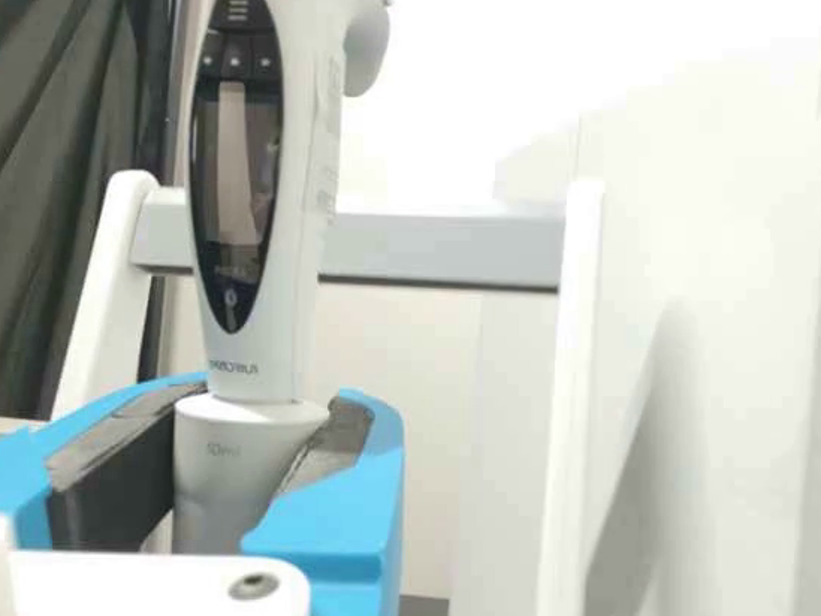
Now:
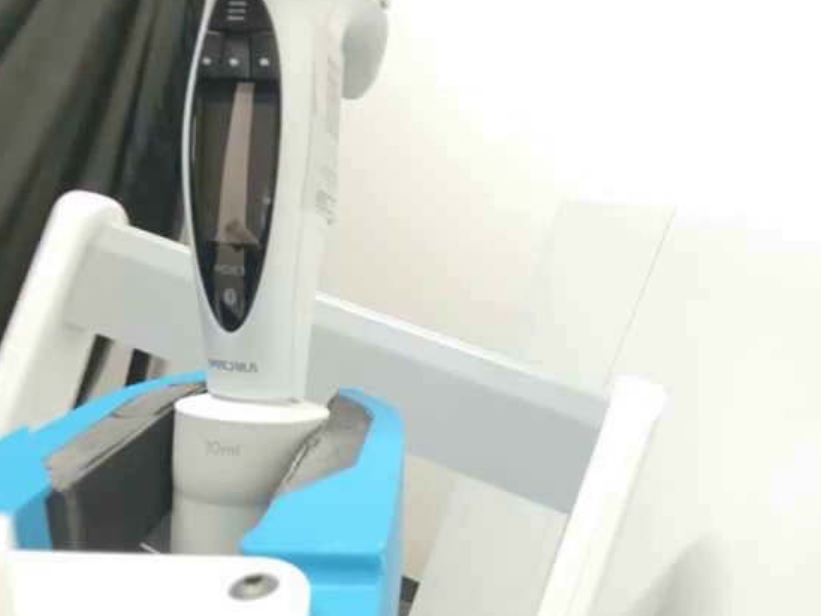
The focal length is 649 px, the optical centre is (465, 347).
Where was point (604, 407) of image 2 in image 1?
[564, 208]
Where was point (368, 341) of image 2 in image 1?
[376, 210]
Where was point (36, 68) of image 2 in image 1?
[5, 215]
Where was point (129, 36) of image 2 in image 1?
[86, 175]
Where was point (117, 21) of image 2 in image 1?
[73, 164]
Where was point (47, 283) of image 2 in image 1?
[111, 237]
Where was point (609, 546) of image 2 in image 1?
[593, 297]
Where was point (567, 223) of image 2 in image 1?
[506, 178]
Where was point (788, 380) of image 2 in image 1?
[691, 168]
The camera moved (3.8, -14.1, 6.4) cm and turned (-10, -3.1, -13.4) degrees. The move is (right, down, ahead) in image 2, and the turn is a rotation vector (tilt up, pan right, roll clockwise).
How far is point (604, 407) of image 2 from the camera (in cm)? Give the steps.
In image 1: (564, 208)
Lens distortion: small
With the camera's turn undone = (564, 208) rotated by (10, 3.1, 13.4) degrees = (651, 116)
Shift in y = 116 - 407 = -291 px
Pixels from centre = 116 - 347 = -231 px
Depth = (focal length * move down - pixels from centre * move ahead) / shift = (649 * (-14.1) - (-231) * 6.4) / (-291) = (-9150.9 - (-1478.4)) / (-291) = -7672.5 / (-291) = 26.4 cm
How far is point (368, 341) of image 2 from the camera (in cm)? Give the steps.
In image 1: (376, 210)
Lens distortion: small
With the camera's turn undone = (376, 210) rotated by (10, 3.1, 13.4) degrees = (457, 74)
Shift in y = 74 - 341 = -267 px
Pixels from centre = 74 - 347 = -273 px
Depth = (focal length * move down - pixels from centre * move ahead) / shift = (649 * (-14.1) - (-273) * 6.4) / (-267) = (-9150.9 - (-1747.2)) / (-267) = -7403.7 / (-267) = 27.7 cm
